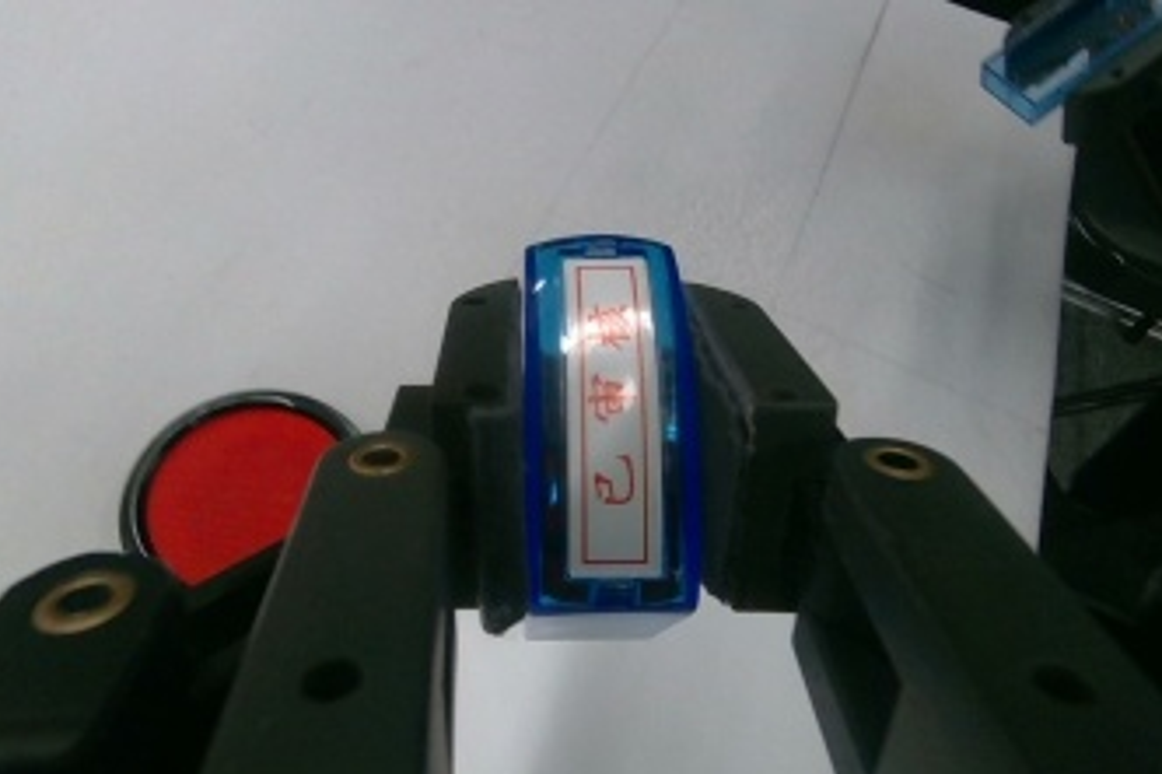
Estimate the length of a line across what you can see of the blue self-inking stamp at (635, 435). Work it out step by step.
True size ≈ 2.0 cm
Edges: (528, 437), (699, 434)
Apparent size = sqrt((699 - 528)^2 + (437 - 434)^2) = 171 px
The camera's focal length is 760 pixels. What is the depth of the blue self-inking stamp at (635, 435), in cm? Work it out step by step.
Depth = focal length * true size / apparent size = 760 * 2.0 / 171 = 8.9 cm
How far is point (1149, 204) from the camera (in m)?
0.720
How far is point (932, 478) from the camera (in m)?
0.076
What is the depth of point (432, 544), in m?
0.067
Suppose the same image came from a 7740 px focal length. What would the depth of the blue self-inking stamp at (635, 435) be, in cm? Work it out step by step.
Depth = focal length * true size / apparent size = 7740 * 2.0 / 171 = 90.5 cm
